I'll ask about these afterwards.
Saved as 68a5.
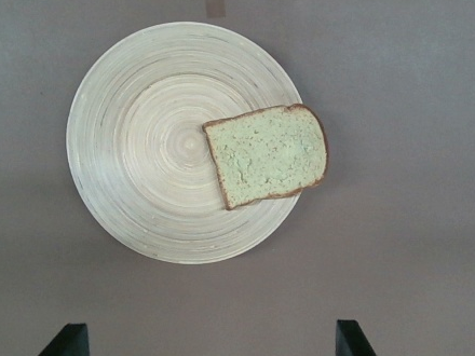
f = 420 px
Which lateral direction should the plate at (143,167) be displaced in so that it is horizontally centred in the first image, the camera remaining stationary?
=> Right.
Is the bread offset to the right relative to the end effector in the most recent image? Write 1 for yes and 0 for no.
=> 1
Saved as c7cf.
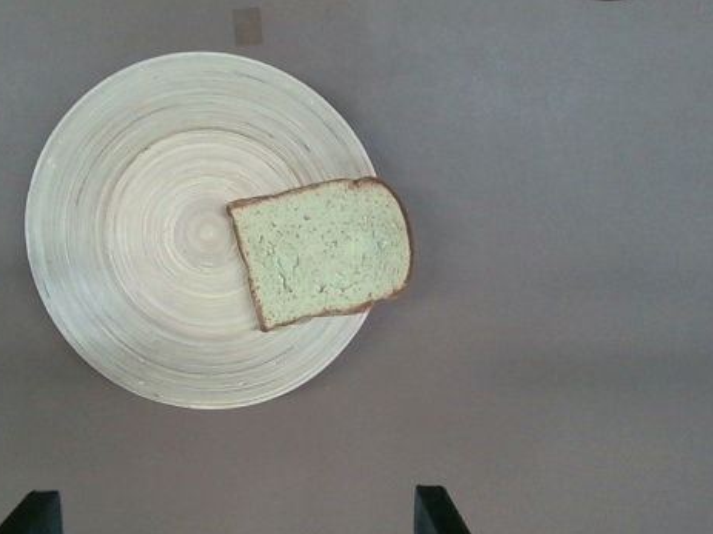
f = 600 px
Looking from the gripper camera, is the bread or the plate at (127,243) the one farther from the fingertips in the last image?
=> The plate.
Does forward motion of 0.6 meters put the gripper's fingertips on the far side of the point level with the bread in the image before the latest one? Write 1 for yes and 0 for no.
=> 1
